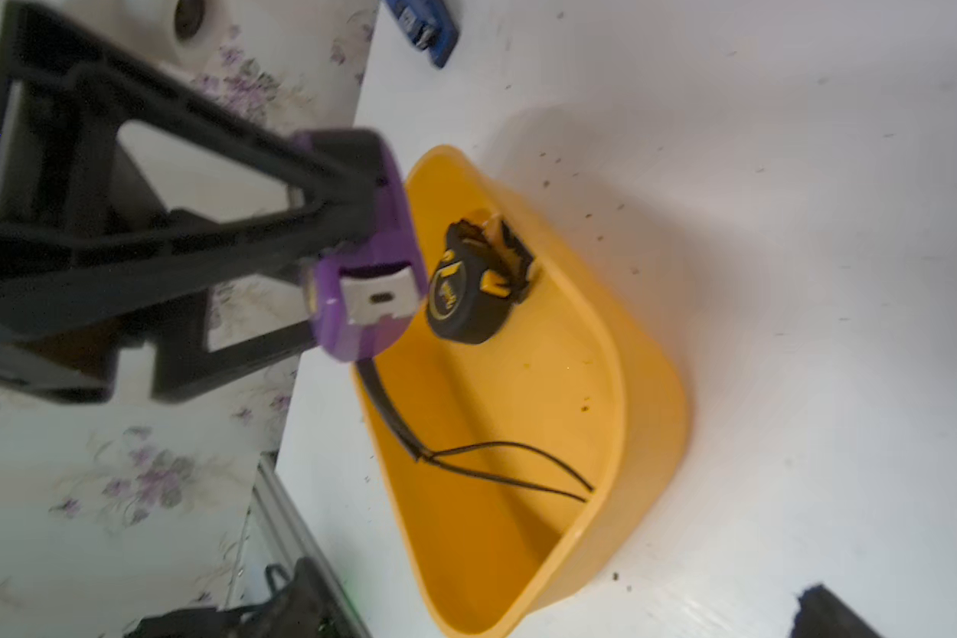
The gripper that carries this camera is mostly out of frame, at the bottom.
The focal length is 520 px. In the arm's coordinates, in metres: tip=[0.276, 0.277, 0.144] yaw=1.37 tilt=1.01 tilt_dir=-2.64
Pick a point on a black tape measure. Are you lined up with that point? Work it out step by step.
Black tape measure: at (479, 287)
Where the gripper would land, going straight down: (817, 537)
Gap right in the picture ≈ -0.171 m
Gap up in the picture ≈ 0.120 m
Picture right, in the arm's axes = (cos(yaw), sin(yaw)) = (cos(1.37), sin(1.37)) = (0.199, 0.980)
Picture up, in the arm's axes = (-sin(yaw), cos(yaw)) = (-0.980, 0.199)
Move = gap right × picture right + gap up × picture up = -0.171 × (0.199, 0.980) + 0.120 × (-0.980, 0.199) = (-0.152, -0.144) m
New position = tip + move = (0.276, 0.277) + (-0.152, -0.144) = (0.124, 0.133) m
Distance to move = √((-0.152)² + (-0.144)²) = 0.209 m
Lined up (within 0.02 m)? 0.209 ≥ 0.02, so no
